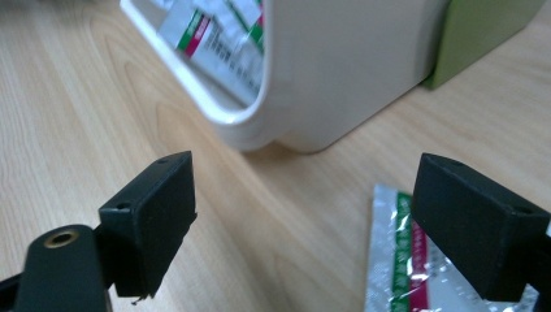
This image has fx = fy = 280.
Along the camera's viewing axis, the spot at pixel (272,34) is 3 inches out.
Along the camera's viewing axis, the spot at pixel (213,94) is 5 inches out.
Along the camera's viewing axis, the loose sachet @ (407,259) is 5 inches out.
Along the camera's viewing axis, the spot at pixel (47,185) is 6 inches out.
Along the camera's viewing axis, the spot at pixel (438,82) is 7 inches out.
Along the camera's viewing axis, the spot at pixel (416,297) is 4 inches out.
